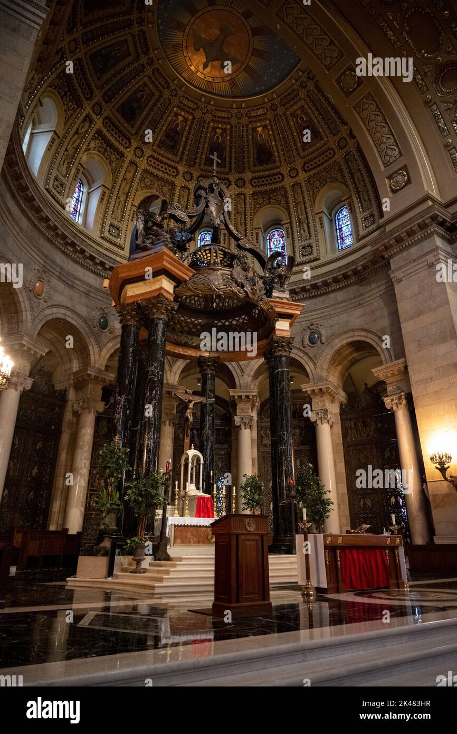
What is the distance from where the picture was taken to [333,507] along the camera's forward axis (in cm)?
1748

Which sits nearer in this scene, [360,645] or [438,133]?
[360,645]

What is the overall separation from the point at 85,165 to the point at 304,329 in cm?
1219

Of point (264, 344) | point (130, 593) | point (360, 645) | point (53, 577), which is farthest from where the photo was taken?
point (264, 344)

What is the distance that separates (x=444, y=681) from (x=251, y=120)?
23452 millimetres

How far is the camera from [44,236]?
16625mm

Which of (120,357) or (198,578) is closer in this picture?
(198,578)

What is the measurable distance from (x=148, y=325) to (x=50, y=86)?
1095cm

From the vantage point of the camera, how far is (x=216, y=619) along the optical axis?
5383 mm

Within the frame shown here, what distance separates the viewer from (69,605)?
6457mm

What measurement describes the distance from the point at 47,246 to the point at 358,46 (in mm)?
13928

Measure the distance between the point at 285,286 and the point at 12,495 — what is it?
12.8 meters

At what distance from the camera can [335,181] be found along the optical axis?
2152 cm

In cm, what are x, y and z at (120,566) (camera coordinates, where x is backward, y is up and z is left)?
(-1005, -445, 242)

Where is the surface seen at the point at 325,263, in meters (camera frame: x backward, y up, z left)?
(-20.62, 4.74, -4.45)

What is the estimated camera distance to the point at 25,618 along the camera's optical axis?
518 cm

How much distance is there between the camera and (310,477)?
1228 centimetres

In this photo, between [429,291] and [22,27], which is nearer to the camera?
[22,27]

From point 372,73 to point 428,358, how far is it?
37.0ft

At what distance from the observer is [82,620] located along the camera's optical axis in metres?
5.16

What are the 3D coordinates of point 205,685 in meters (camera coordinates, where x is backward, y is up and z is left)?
(-3.21, -2.26, 0.17)

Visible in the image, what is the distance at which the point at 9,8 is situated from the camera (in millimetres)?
9633

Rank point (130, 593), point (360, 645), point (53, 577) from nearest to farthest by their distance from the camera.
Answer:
point (360, 645) < point (130, 593) < point (53, 577)
